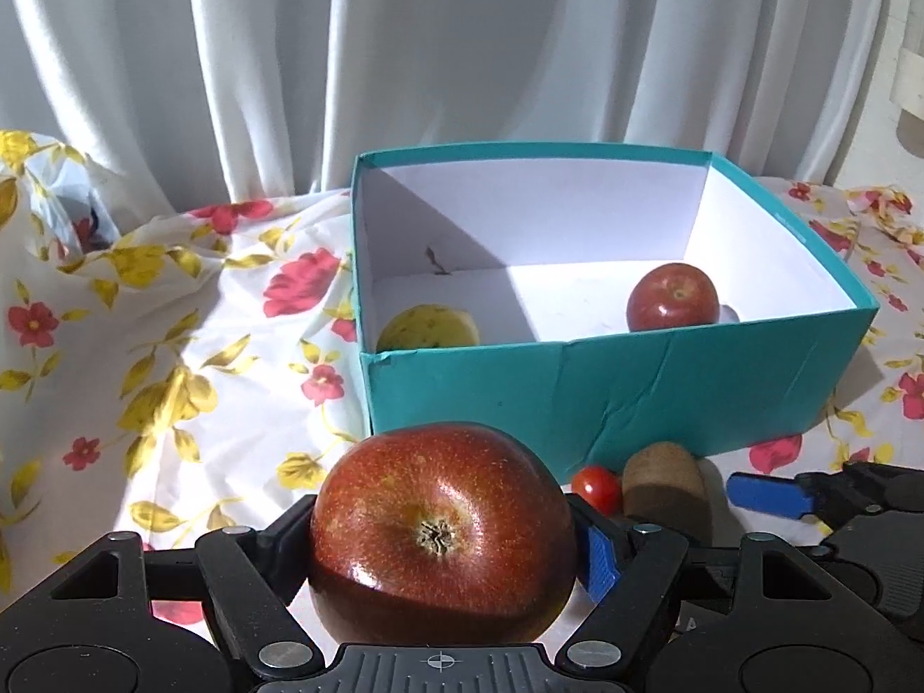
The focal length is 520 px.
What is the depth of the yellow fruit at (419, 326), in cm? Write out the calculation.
True size: about 5.1 cm
Edge pixels: (383, 329), (474, 323)
Size in the image = sqrt((474 - 383)^2 + (329 - 323)^2) = 91 px
Distance = focal length * true size / size in the image = 520 * 5.1 / 91 = 29.1 cm
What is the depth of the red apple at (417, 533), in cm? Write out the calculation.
True size: about 5.7 cm
Edge pixels: (311, 533), (574, 533)
Size in the image = 574 - 311 = 263 px
Distance = focal length * true size / size in the image = 520 * 5.7 / 263 = 11.3 cm
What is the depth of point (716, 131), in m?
0.533
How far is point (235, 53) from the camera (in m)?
0.362
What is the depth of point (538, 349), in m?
0.196
